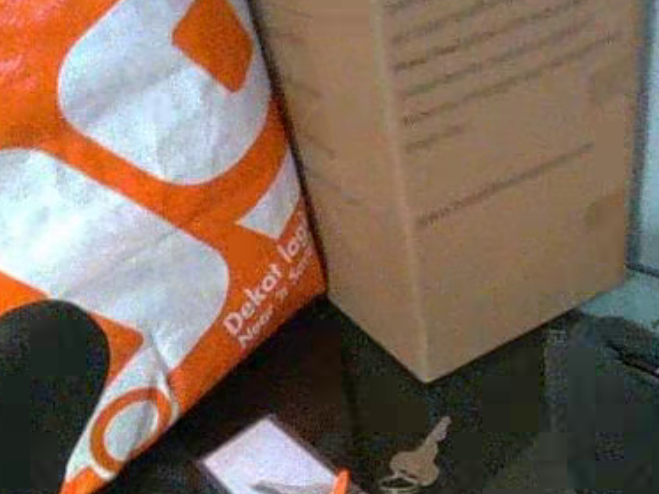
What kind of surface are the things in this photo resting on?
They are resting on a dark, slightly shiny surface.
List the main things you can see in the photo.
Orange and white bag, cardboard box, key, whitish card-like item
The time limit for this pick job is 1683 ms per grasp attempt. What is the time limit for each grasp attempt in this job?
The time limit for each grasp attempt is 1683 ms.
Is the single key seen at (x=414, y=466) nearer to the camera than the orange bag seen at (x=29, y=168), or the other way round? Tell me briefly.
It looks like the orange bag is nearer.
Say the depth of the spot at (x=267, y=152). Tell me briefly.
46.5 centimeters, roughly.
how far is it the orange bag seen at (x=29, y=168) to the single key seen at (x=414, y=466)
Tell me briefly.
Approximately 27.0 centimeters.
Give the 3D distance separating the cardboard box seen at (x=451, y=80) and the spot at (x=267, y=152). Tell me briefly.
Around 13.0 centimeters.
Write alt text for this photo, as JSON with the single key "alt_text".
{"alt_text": "An orange and white bag beside a brown cardboard box, with a key on the dark surface in front of them"}
